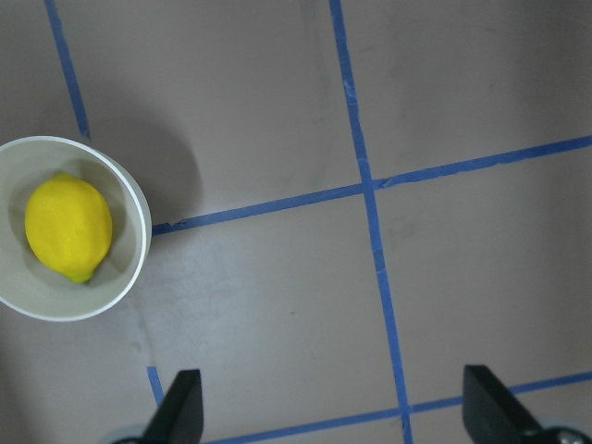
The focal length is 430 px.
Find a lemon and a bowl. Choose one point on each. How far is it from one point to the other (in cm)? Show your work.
Lemon: pixel (68, 226), depth ≈ 35.1 cm
Bowl: pixel (33, 290), depth ≈ 37.3 cm
Gap across the image ≈ 7.1 cm
Depth gap = 37.3 - 35.1 = 2.2 cm
Distance = √(gap across the image² + depth gap²) = √(7.1² + 2.2²) = 7.4 cm
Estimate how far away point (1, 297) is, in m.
0.353
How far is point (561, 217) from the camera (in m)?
0.411
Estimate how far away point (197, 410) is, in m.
0.139
